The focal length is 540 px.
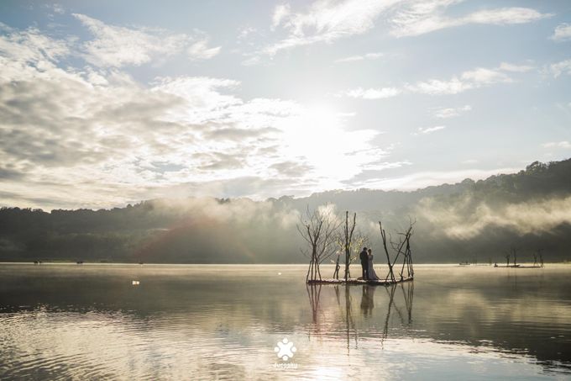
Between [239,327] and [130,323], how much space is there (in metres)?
5.06

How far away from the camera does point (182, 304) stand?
3125cm

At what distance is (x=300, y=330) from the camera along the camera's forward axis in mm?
20453

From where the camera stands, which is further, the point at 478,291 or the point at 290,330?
the point at 478,291

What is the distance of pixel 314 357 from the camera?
15352 mm

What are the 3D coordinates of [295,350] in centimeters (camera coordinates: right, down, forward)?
(32, 484, 1645)

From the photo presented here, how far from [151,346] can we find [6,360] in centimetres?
408

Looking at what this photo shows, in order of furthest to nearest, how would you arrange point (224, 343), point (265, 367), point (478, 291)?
1. point (478, 291)
2. point (224, 343)
3. point (265, 367)

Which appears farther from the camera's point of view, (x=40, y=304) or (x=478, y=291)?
(x=478, y=291)

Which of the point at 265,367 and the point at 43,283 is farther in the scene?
the point at 43,283

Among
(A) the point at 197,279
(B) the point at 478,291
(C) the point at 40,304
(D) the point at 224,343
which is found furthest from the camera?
(A) the point at 197,279

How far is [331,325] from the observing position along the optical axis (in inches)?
858

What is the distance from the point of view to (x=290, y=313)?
26.5 meters

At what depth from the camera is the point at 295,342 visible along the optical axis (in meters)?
17.8

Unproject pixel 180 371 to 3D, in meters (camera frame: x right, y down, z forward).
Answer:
(-2.65, 4.55, 13.66)

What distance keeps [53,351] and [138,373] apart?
16.0ft

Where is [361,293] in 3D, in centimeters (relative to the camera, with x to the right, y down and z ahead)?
(577, 778, 4122)

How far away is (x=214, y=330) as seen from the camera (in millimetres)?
20406

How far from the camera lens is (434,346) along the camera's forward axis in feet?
56.0

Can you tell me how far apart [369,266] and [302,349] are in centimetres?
3558

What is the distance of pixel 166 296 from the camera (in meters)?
38.7

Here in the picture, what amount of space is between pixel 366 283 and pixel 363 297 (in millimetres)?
13949

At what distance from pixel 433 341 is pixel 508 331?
4.03m
